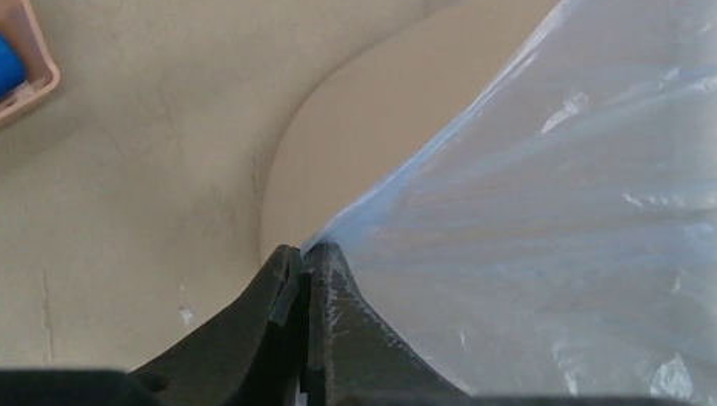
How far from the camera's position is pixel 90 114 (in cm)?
28.1

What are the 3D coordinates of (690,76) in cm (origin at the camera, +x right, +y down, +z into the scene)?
(6.2, -2.4, 12.2)

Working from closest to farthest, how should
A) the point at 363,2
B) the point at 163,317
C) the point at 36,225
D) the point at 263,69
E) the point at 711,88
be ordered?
1. the point at 711,88
2. the point at 36,225
3. the point at 163,317
4. the point at 263,69
5. the point at 363,2

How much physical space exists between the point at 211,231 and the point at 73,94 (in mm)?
87

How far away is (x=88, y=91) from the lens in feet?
0.92

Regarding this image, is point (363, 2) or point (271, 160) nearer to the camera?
point (271, 160)

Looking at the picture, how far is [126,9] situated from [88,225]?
0.321 ft

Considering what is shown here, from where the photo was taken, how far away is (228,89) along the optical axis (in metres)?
0.32

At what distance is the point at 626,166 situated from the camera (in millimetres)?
129

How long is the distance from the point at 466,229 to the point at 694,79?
5.4 cm

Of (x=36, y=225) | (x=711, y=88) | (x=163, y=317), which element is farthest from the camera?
(x=163, y=317)

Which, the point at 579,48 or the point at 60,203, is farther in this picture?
the point at 60,203

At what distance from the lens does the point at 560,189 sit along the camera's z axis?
0.14m

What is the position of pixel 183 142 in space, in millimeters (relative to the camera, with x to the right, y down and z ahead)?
(-81, -28, 304)

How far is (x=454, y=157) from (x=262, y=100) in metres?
0.20

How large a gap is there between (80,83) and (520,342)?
0.724 ft

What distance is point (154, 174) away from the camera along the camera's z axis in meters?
0.30

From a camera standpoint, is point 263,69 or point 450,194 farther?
point 263,69

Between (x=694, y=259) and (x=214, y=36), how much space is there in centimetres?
25.2

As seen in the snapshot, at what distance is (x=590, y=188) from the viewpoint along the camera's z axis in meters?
0.13

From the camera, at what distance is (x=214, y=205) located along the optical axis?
1.023 ft

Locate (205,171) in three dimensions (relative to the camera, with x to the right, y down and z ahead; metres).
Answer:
(-0.072, -0.015, 0.310)

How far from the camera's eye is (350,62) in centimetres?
34.7
